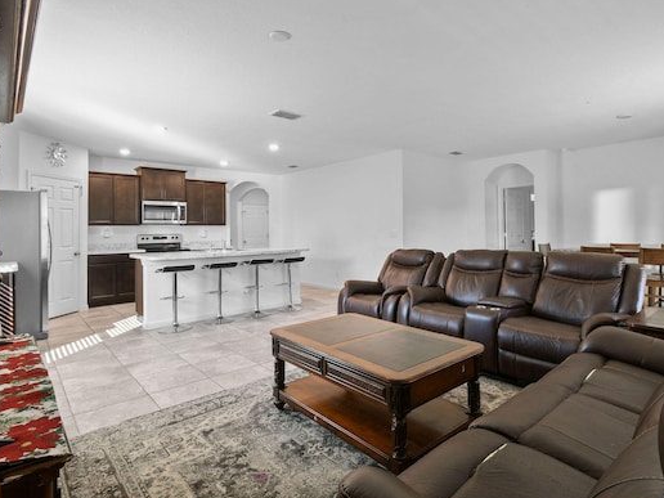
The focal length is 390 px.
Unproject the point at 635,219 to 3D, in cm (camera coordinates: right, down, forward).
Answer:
(504, -49, 609)

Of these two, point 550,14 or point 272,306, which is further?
point 272,306

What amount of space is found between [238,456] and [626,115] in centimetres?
562

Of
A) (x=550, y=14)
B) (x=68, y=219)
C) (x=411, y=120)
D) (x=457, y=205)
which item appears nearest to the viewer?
(x=550, y=14)

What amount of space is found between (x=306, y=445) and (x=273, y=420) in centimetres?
41

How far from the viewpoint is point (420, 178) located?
23.3ft

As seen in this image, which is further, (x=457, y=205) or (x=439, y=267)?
(x=457, y=205)

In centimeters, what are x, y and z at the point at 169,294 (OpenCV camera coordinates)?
(-211, 59, 534)

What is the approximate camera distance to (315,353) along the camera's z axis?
240 cm

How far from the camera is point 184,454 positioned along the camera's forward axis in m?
2.23

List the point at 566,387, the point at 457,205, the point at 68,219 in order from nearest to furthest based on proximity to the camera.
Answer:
the point at 566,387, the point at 68,219, the point at 457,205

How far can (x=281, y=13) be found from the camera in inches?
102

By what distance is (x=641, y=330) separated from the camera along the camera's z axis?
7.62 feet

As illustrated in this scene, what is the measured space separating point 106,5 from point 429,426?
10.5 ft

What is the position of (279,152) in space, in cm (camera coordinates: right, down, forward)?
(-90, -172, 705)

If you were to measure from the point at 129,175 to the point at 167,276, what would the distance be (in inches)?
116

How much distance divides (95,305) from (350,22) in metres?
6.19

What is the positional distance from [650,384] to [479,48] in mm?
2591

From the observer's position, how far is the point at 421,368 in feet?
6.64

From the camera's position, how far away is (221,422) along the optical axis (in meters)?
2.57

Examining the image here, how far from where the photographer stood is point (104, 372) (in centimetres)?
360

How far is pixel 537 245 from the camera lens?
6.49 metres

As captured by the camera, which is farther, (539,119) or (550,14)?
(539,119)
